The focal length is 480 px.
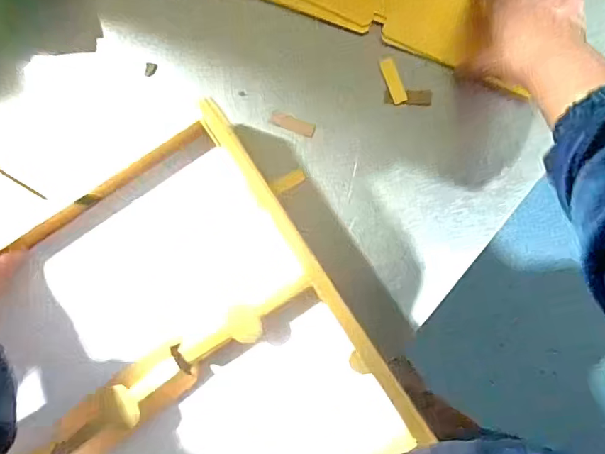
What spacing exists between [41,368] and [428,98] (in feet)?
1.623

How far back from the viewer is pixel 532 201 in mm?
511

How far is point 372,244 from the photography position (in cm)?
54.1

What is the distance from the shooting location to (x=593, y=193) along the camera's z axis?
328mm

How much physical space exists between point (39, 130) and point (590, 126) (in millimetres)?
579

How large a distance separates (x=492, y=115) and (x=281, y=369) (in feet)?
1.170

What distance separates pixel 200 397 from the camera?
48.7 cm

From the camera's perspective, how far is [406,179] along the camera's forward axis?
54.0 centimetres

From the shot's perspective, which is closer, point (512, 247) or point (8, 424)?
point (8, 424)

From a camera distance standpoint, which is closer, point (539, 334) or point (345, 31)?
point (539, 334)

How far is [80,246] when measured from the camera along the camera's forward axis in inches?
19.59

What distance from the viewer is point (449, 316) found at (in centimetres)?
53.6

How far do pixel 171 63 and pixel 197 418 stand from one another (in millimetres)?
387

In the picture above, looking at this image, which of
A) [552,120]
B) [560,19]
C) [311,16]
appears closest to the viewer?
[552,120]

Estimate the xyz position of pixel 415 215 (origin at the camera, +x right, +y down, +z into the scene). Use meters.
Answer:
(0.126, -0.013, 0.539)

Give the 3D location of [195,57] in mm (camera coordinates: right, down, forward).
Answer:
(-122, -194, 553)

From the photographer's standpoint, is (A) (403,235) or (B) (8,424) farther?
(A) (403,235)

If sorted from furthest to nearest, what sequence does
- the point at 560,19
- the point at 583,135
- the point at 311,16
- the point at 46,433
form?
1. the point at 311,16
2. the point at 46,433
3. the point at 560,19
4. the point at 583,135

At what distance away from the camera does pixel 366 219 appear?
540 millimetres

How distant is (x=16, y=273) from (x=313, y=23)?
1.353ft

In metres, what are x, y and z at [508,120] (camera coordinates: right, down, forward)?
(0.226, -0.116, 0.530)

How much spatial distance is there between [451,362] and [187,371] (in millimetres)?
281

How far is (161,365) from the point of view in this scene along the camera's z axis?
45.6 cm
